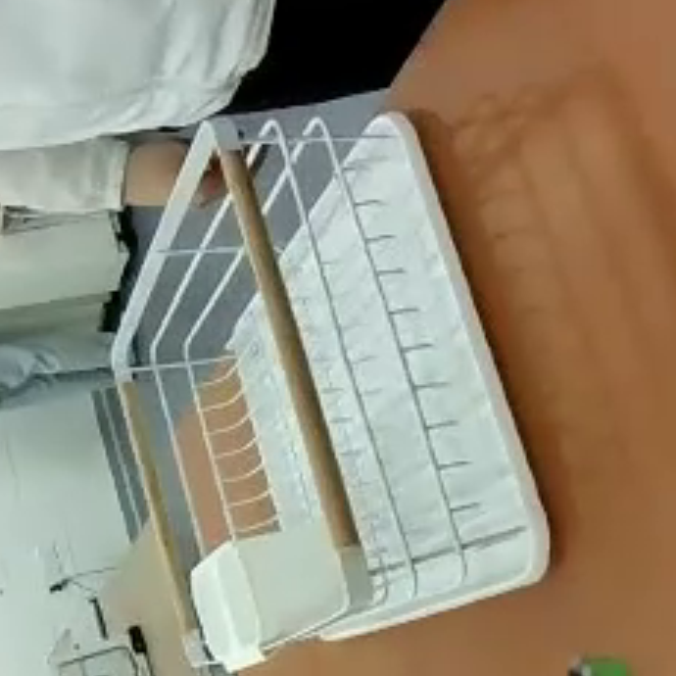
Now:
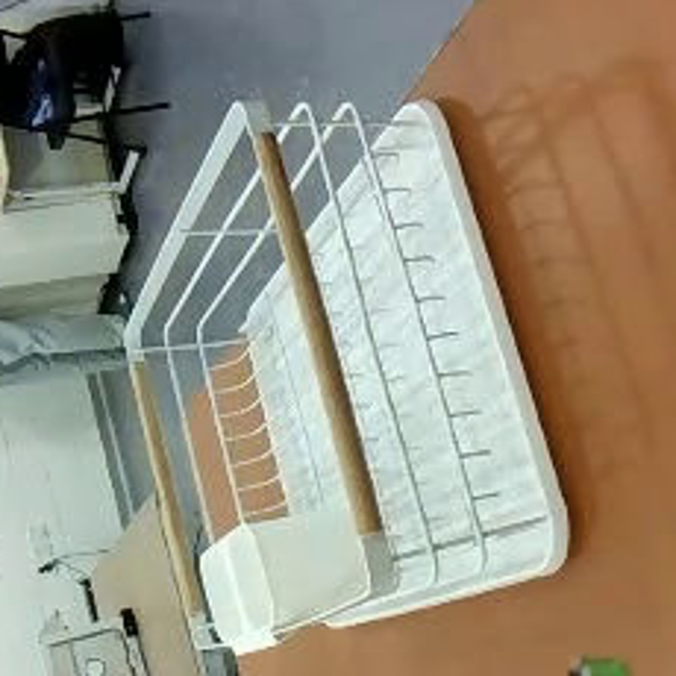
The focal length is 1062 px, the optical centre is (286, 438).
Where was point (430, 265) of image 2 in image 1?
[403, 278]
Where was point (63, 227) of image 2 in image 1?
[62, 247]
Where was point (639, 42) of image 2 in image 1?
[599, 47]
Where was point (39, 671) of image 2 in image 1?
out of view
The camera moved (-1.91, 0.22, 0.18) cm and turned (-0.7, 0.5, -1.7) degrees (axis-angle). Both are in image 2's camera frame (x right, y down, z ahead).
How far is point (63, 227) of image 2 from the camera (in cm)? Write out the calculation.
In image 1: (62, 247)
Lens distortion: small
Without the rotation = (62, 247) rotated by (0.7, -0.5, 1.7) degrees = (58, 226)
Shift in x = 58 - 63 = -5 px, too small to triangulate
Estimated depth ≈ 460.0 cm
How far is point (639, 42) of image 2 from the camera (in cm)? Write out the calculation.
In image 1: (599, 47)
Lens distortion: too large to triangulate
Estimated depth ≈ 49.2 cm
